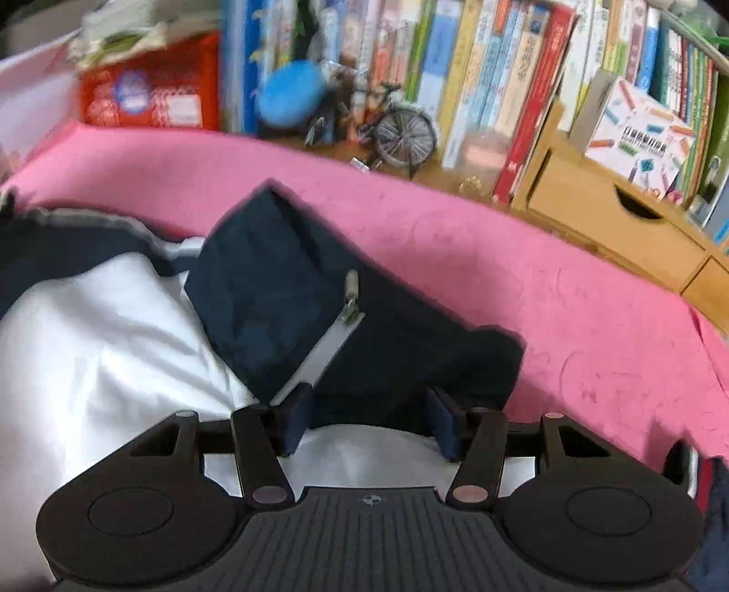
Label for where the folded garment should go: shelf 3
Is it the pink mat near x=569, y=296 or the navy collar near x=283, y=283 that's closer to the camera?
navy collar

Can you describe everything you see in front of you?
A white garment with a dark navy collar and a zipper lies on a pink surface, with my black gripper at the bottom of the view. Behind it are a row of books, a small model bicycle, a blue round object and a red basket. On the right there are small wooden drawers with a white box decorated with colorful drawings in front of the books.

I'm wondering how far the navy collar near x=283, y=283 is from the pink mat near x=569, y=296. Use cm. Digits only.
22.0

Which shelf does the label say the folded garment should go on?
Shelf 3

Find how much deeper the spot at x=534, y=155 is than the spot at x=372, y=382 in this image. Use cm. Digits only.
12.1

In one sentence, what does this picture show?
A black gripper is over a white and navy zippered garment on a pink surface, with books and small items lined up behind it.

